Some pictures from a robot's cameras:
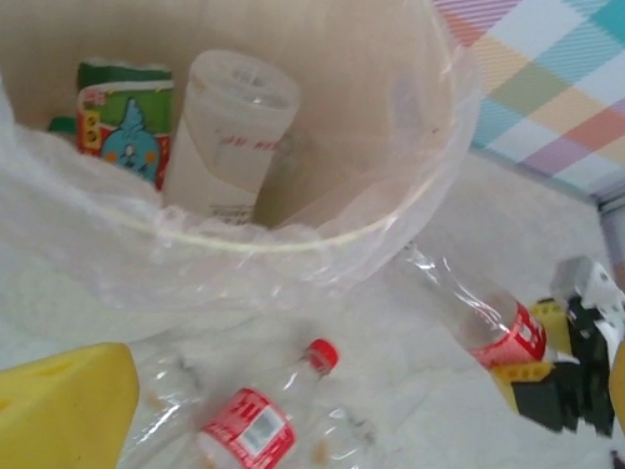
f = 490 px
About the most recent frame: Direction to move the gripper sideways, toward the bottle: right.
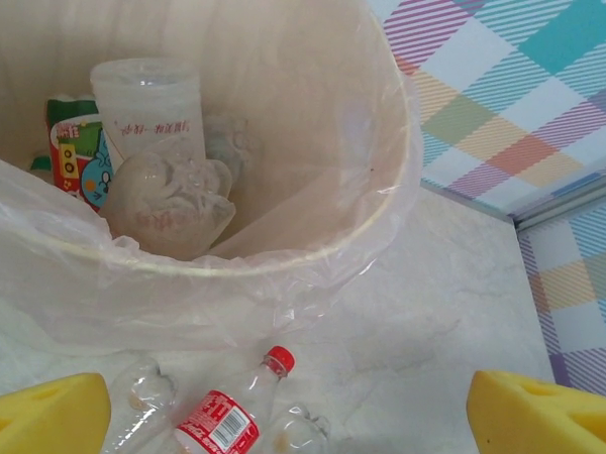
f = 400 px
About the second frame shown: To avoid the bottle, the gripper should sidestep right.
